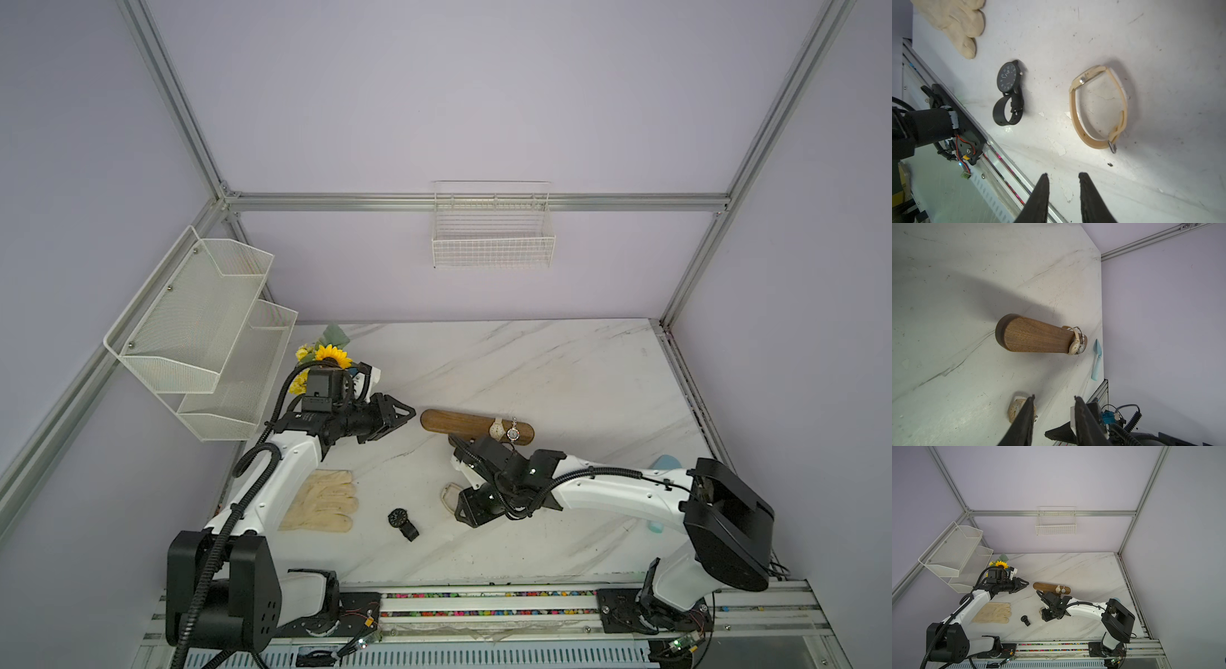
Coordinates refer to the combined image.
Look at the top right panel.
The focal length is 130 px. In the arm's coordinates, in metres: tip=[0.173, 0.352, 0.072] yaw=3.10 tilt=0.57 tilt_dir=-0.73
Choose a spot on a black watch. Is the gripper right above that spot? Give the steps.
Black watch: pixel (1009, 93)
Going straight down, the gripper lands at: (1086, 150)
Error right in the picture: about -0.103 m
Error up in the picture: about 0.062 m
Picture right, in the arm's axes = (cos(yaw), sin(yaw)) = (cos(3.10), sin(3.10)) = (-0.999, 0.042)
Picture up, in the arm's axes = (-sin(yaw), cos(yaw)) = (-0.042, -0.999)
Move = error right * picture right + error up * picture up = -0.103 * (-0.999, 0.042) + 0.062 * (-0.042, -0.999) = (0.100, -0.066) m
New position = tip + move = (0.173, 0.352) + (0.100, -0.066) = (0.273, 0.286) m
Distance to move = sqrt(0.100^2 + (-0.066)^2) = 0.120 m
Lined up (within 0.02 m)? 0.120 >= 0.02, so no
